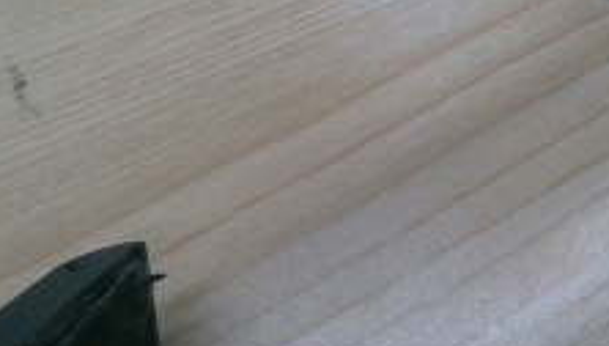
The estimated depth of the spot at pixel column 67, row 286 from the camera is seven centimetres.
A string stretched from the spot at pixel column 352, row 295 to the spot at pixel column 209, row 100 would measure five centimetres.
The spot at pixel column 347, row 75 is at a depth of twelve centimetres.
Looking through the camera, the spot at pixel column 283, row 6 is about fourteen centimetres away.
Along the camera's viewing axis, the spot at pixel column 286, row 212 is eleven centimetres out.
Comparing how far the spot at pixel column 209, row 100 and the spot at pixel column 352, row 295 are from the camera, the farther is the spot at pixel column 209, row 100.
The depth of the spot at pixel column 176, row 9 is fourteen centimetres.
